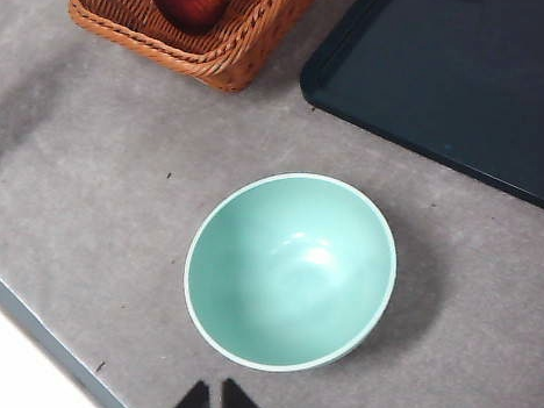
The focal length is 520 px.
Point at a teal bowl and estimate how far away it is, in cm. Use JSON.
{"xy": [291, 270], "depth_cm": 35.0}
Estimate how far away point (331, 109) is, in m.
0.384
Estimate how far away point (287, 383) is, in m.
0.326
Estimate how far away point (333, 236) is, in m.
0.340
